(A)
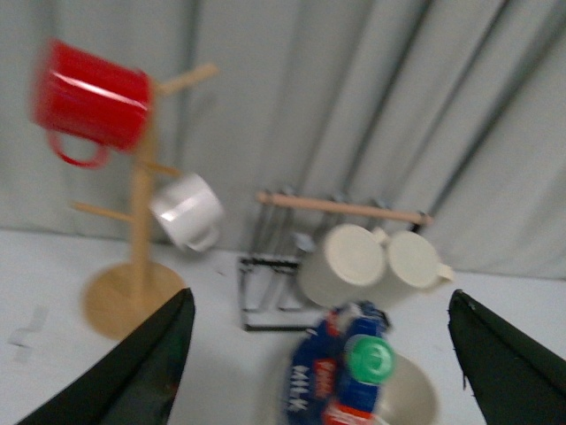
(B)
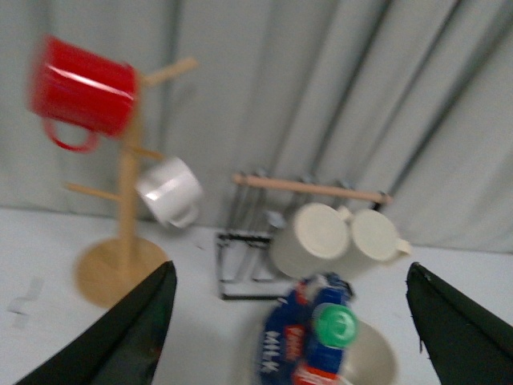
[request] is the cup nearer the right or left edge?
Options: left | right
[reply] left
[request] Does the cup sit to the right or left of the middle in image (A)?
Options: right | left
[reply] left
